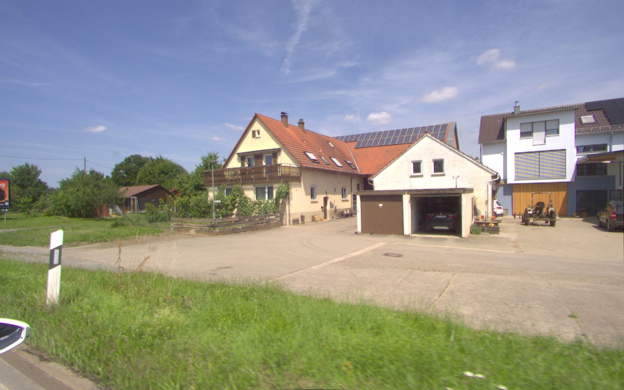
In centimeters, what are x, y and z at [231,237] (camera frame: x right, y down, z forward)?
(-448, 193, 1769)

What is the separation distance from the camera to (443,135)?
37046 millimetres

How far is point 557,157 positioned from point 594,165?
2726mm

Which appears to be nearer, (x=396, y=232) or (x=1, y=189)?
(x=396, y=232)

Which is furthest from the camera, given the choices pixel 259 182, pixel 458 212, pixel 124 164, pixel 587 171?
pixel 124 164

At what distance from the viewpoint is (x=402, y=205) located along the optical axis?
59.3 ft

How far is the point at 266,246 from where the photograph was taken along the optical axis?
14.2 m

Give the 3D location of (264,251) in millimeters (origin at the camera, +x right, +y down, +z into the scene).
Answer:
(-1936, 1947, 12894)

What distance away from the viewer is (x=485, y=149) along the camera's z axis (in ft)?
104

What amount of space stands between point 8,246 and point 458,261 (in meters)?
18.8

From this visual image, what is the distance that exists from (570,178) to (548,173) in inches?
65.1

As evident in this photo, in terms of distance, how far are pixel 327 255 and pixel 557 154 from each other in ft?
90.6

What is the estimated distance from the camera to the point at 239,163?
2990 centimetres

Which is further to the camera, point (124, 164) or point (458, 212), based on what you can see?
point (124, 164)

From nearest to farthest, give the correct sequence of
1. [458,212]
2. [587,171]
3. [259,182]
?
[458,212] < [259,182] < [587,171]

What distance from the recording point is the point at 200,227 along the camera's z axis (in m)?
20.9

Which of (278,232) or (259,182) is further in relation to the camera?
(259,182)

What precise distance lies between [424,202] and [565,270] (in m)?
11.7

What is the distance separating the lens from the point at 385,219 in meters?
18.6

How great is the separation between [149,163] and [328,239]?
64651mm

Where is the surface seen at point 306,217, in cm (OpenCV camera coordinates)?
(-45, 133, 2719)

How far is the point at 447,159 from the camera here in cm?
2219

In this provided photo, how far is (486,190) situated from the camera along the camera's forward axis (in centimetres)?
2103
